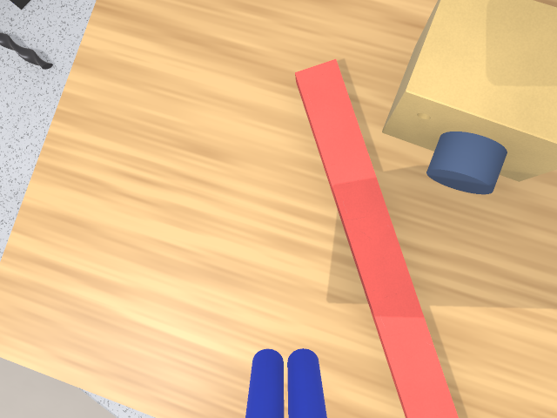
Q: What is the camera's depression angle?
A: 83°
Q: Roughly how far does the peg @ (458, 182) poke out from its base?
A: 17mm
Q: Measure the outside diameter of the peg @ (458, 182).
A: 28mm
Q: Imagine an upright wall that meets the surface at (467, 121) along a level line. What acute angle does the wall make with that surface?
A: 0°
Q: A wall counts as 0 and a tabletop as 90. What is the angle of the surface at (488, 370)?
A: 90°
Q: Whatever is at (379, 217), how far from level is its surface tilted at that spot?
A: 0°
